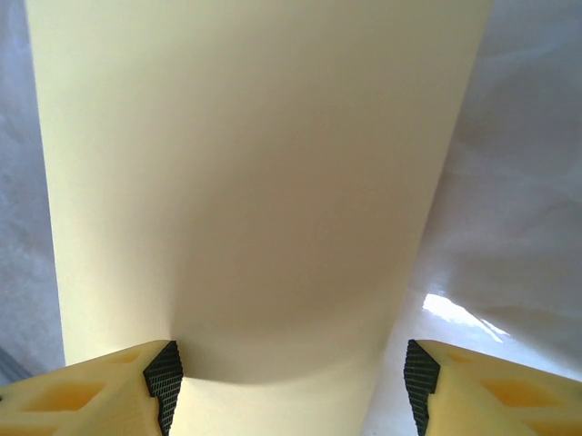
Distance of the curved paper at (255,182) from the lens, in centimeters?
9.8
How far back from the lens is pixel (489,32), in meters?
0.081
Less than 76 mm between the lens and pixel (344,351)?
nope
